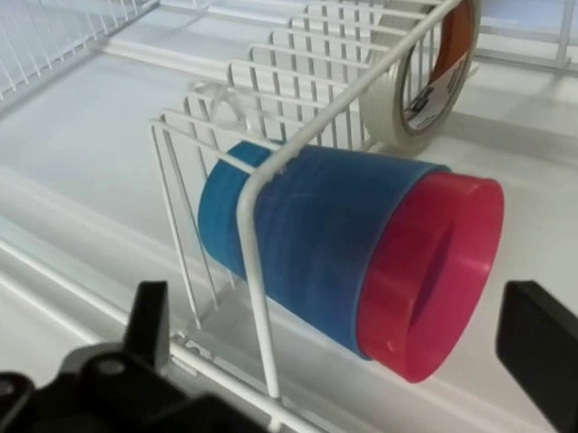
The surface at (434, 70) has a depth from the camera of 406 mm.
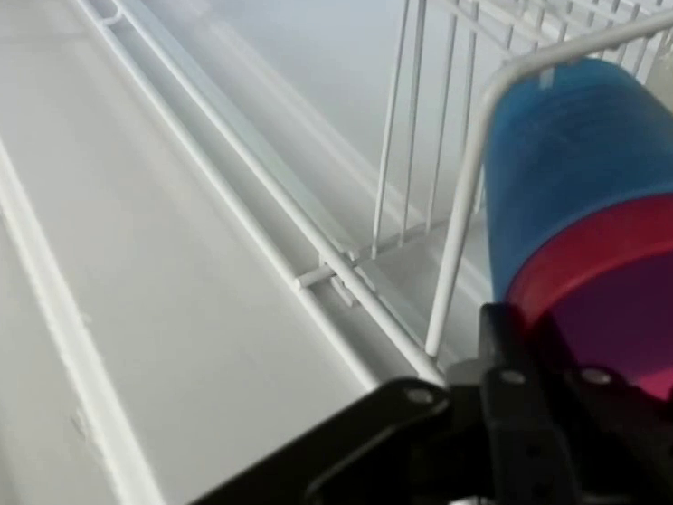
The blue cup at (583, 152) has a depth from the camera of 166 mm.
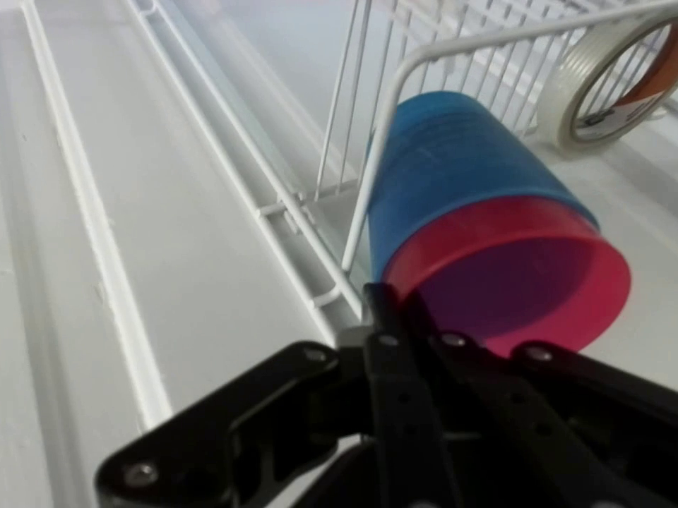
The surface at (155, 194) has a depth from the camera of 289 mm.
